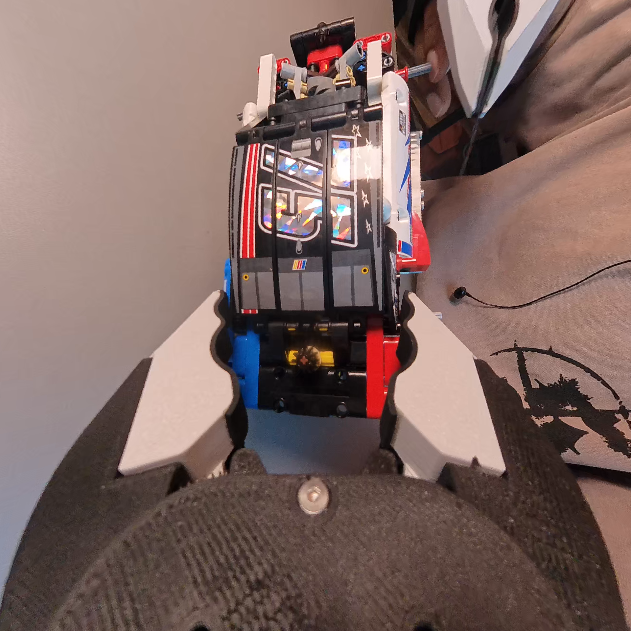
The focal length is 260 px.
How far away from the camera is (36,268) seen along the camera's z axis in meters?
0.125

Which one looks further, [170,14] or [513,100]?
[513,100]

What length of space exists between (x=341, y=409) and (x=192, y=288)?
11.9 centimetres

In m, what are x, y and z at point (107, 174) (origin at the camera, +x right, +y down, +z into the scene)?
(-0.116, -0.079, 0.148)

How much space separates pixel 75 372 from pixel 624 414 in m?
0.401

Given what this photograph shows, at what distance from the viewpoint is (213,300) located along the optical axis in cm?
11.8

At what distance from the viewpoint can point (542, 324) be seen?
27.0cm

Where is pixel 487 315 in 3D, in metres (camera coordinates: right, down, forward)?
(0.196, 0.000, 0.302)

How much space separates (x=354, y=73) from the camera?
6.15 inches

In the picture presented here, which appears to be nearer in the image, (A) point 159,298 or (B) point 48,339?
(B) point 48,339

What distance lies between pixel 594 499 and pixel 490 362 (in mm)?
140

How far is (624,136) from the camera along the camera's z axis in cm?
25.9

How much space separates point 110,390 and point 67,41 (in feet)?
0.626

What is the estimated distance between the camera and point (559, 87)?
0.931 feet

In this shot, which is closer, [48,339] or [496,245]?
[48,339]

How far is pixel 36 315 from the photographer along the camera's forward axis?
12.3 centimetres

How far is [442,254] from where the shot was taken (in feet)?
1.109
